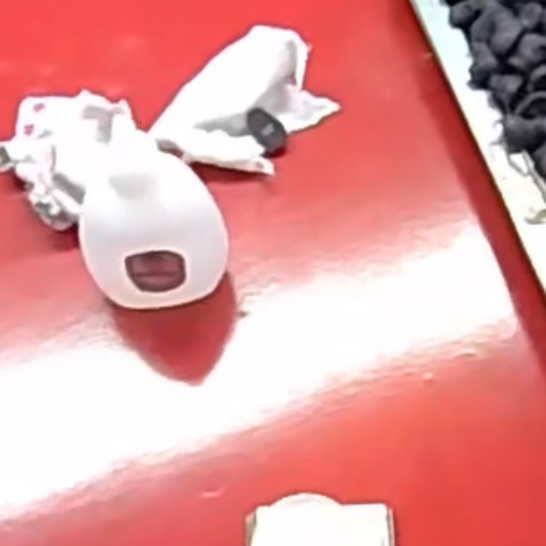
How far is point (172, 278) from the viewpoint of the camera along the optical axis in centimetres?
36.8

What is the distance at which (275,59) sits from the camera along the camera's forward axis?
1.351ft

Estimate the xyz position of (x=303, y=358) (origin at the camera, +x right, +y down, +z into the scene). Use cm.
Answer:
(2.1, 5.5, 75.5)

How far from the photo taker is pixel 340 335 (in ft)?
2.468

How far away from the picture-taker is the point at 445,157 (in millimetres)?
419

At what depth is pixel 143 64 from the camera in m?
0.443

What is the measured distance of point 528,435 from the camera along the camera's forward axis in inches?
14.52

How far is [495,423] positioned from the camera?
370mm

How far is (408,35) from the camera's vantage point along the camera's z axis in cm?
43.7

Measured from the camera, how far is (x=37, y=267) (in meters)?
0.402
